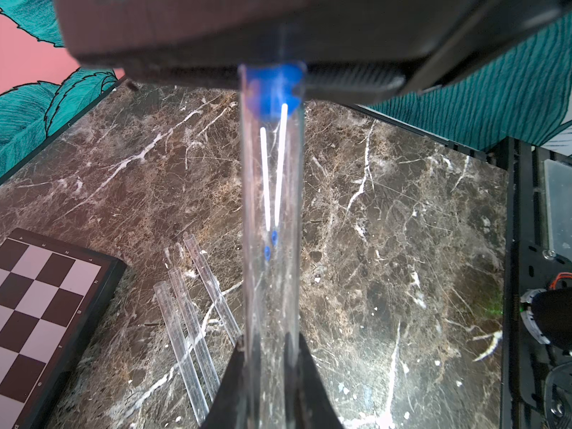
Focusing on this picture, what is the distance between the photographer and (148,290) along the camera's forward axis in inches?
11.59

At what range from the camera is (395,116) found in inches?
21.39

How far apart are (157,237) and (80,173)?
6.74 inches

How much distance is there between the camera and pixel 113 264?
0.277 meters

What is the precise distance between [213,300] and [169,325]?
0.057 metres

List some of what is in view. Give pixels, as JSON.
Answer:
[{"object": "tube", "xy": [271, 241]}]

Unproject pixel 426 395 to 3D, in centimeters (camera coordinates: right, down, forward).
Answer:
(15.6, 19.0, 29.1)

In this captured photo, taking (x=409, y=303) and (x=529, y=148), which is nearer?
(x=409, y=303)

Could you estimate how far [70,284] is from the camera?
258mm

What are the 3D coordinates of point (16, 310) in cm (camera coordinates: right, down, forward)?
(-29.5, 9.9, 24.0)

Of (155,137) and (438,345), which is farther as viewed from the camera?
(155,137)

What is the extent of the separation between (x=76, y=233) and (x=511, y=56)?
2.287 feet

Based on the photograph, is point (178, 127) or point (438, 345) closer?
point (438, 345)

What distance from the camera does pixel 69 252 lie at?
27.3cm

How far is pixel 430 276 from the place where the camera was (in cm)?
35.2

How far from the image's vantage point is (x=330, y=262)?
0.343 m

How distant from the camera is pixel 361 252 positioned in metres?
0.355

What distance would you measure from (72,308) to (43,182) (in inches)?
8.48
